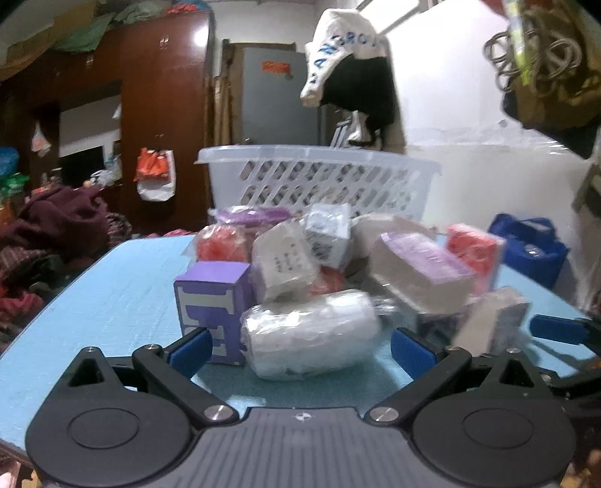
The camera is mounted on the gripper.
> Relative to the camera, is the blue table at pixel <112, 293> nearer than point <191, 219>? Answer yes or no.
yes
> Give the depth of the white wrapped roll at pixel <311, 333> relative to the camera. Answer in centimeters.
about 13.5cm
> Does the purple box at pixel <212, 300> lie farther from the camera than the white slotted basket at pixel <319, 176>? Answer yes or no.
no
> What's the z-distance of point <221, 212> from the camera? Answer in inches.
about 9.1in
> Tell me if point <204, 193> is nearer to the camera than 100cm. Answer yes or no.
no
